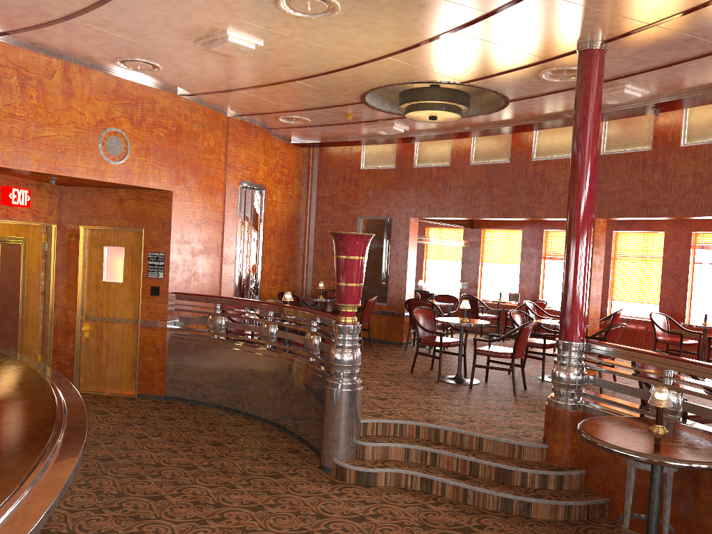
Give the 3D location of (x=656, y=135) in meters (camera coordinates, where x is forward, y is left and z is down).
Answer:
(7.14, -3.48, -1.63)

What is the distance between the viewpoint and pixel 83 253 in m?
7.34

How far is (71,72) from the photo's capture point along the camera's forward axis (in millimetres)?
6040

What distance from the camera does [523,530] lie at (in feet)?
14.1

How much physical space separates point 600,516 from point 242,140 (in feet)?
20.5

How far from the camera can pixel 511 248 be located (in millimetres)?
11717

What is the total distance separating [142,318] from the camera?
7243mm

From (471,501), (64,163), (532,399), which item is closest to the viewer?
(471,501)

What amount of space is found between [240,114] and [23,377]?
545 cm

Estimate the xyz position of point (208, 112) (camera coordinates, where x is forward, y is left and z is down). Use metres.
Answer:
(7.72, 1.85, -2.04)

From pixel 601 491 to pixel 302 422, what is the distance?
2723 mm

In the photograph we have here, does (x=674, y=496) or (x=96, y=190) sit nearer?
(x=674, y=496)

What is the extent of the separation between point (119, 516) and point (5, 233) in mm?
4486

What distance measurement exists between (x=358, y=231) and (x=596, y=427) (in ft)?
23.6

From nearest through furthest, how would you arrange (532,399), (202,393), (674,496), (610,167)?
1. (674,496)
2. (532,399)
3. (202,393)
4. (610,167)

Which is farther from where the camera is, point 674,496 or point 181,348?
point 181,348

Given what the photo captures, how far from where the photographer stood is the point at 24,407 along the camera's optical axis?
2.93 metres

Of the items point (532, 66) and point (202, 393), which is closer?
point (532, 66)

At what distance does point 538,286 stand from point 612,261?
4.56 feet

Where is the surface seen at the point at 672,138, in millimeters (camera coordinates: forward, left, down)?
(6991, -3583, -1552)

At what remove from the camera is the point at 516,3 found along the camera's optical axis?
4.15 m

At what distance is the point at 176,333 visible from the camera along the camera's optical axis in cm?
728

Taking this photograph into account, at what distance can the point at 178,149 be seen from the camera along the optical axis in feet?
23.6
